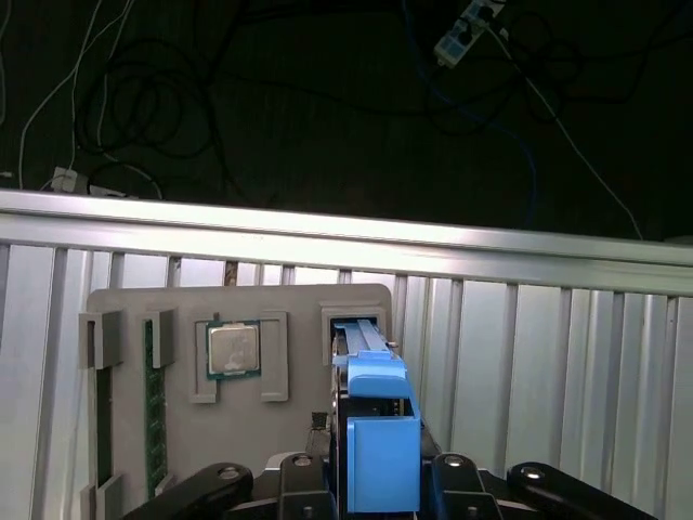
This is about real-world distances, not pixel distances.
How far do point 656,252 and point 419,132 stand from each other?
915 millimetres

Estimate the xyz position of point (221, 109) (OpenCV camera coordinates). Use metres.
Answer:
(-0.335, -0.416, 1.139)

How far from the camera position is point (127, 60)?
113.7 cm

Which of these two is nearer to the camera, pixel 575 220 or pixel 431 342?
pixel 431 342

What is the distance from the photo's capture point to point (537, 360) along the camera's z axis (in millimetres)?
306

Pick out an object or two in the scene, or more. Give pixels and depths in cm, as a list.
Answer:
- grey tray (284,309): 29.1 cm
- disk (381,428): 11.8 cm

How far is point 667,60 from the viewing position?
116.1cm

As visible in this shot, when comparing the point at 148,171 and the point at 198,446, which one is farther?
the point at 148,171

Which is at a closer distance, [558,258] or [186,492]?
[186,492]

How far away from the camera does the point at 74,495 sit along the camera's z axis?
0.294 metres

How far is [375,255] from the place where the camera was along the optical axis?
30.4 centimetres

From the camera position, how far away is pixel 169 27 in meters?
1.137

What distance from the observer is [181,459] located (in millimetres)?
287

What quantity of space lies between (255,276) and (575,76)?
48.00 inches

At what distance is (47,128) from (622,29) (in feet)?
5.180

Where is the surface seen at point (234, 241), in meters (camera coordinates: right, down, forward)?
(-0.079, -0.017, 0.301)

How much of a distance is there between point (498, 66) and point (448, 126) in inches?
8.40

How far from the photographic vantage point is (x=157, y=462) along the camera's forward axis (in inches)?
10.76
